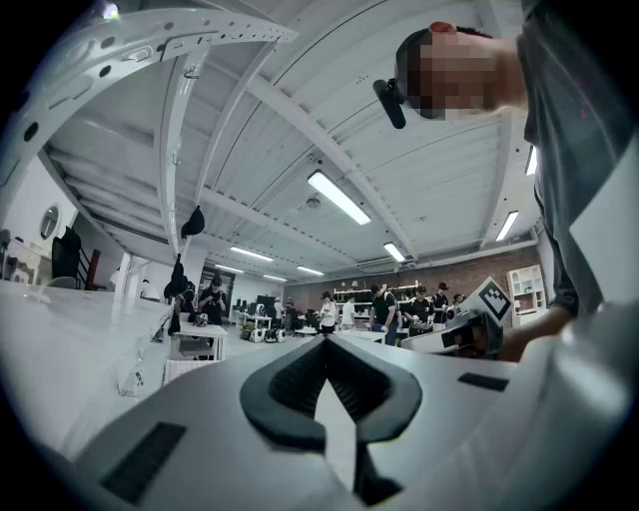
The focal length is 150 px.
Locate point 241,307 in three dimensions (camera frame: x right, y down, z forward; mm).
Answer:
(-2697, 1729, 4658)

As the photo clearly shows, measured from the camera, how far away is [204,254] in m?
4.168

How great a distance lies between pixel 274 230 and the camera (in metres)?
2.874

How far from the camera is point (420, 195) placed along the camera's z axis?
77.74 inches

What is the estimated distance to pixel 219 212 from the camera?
266.0cm

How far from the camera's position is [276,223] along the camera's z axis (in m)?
2.894

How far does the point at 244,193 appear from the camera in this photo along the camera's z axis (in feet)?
7.314

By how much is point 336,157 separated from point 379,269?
3739 mm

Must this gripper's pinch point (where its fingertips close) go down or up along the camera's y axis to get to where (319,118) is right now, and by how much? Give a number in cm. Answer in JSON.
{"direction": "up", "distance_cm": 143.3}

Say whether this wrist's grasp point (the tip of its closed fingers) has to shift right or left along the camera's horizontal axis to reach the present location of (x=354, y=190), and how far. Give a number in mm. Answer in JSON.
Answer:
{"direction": "right", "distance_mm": 498}

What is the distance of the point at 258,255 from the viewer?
374.1 centimetres

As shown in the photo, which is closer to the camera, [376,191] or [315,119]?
[315,119]

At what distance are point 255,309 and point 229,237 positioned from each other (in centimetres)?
247.6

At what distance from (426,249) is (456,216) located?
1.459 m

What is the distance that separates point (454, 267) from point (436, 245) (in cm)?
93.8

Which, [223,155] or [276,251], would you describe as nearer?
[223,155]

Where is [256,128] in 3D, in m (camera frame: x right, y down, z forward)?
(-0.688, -1.387, 1.253)

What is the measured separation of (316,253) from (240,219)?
2.213 meters

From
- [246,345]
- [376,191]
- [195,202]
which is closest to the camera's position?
[195,202]

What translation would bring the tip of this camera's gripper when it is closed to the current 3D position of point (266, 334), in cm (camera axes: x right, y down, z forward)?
(-158.0, 220.1, 384.8)

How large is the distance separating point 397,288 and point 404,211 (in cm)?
235.3

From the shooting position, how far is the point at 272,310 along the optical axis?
4675 millimetres

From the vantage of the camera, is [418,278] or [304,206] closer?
[304,206]

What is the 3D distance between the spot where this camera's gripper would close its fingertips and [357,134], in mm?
1862

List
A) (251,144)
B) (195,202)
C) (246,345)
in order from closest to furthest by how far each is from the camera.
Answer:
(195,202) < (251,144) < (246,345)

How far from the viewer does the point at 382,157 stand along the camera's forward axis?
1532 millimetres

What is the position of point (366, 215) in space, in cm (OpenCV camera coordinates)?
(66.3, -60.3, 205.7)
